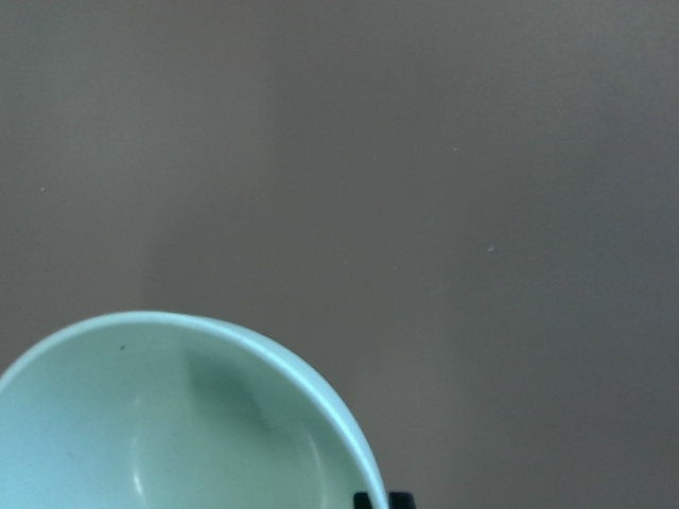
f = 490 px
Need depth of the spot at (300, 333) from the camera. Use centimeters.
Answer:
About 27.4cm
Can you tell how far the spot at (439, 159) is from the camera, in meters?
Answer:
About 0.255m
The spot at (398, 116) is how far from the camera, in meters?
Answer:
About 0.265m
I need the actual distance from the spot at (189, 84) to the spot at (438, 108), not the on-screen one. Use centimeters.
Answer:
About 16.4cm
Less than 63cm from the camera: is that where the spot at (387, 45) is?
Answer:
Yes
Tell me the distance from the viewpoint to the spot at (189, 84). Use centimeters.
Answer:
About 31.7cm
